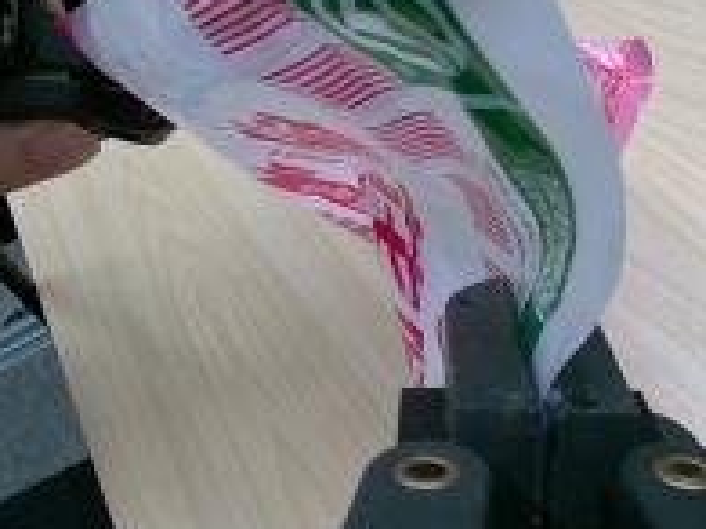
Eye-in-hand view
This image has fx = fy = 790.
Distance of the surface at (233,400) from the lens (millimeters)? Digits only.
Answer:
324
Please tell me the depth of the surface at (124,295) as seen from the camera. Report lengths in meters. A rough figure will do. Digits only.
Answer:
0.39
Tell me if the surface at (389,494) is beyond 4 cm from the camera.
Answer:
Yes.
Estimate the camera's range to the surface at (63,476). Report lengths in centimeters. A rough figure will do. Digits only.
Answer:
45
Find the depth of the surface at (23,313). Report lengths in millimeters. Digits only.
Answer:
1395
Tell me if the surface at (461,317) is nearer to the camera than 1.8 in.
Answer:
No.
